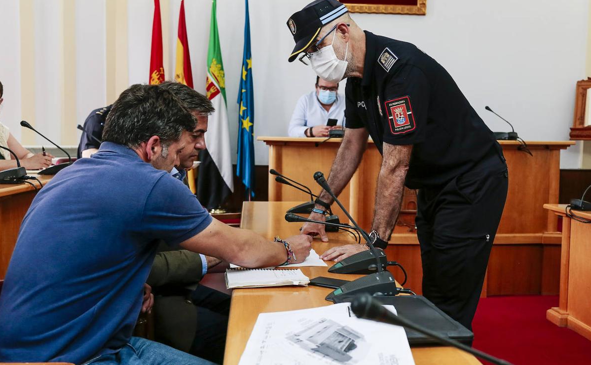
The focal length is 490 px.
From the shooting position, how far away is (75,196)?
1.04 meters

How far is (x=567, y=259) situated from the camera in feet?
9.24

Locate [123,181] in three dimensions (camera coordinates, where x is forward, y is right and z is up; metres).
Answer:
(1.05, -0.37, 0.00)

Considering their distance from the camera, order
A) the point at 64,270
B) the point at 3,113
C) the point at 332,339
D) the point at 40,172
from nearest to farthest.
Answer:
the point at 332,339 → the point at 64,270 → the point at 40,172 → the point at 3,113

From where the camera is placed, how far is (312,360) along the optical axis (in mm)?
758

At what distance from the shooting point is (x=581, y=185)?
16.1 feet

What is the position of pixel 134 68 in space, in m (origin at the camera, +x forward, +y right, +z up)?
(4.63, -1.53, 1.08)

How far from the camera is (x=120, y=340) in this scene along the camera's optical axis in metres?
1.11

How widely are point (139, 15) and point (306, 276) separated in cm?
406

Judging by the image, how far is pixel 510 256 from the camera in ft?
10.9

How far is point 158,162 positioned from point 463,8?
435 cm

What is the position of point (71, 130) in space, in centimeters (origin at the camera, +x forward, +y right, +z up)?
(457, -210, 49)

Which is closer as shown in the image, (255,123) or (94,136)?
(94,136)

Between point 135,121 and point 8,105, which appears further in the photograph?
point 8,105

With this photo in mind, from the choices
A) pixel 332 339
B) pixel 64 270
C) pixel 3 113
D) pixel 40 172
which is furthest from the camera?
pixel 3 113

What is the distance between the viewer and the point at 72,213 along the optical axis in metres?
1.04

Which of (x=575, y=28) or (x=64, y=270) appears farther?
(x=575, y=28)

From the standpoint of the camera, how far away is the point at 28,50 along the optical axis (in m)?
4.44

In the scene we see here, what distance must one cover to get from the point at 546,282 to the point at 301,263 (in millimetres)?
2651

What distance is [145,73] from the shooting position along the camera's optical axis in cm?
464

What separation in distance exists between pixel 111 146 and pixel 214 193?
3.29 m

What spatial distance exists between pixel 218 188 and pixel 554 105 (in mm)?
3401

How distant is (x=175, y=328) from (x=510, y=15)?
4.57 meters
